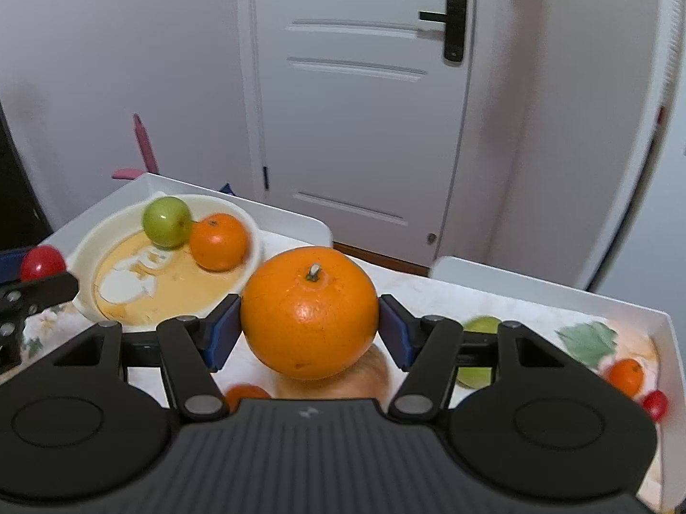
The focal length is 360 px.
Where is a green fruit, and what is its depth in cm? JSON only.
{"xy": [477, 375], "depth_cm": 21.0}
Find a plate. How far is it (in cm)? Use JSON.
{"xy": [84, 257], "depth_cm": 32.3}
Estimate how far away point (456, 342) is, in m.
0.080
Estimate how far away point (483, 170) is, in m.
1.073
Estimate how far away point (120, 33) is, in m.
0.764
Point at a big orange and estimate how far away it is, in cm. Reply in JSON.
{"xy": [310, 311], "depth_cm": 11.9}
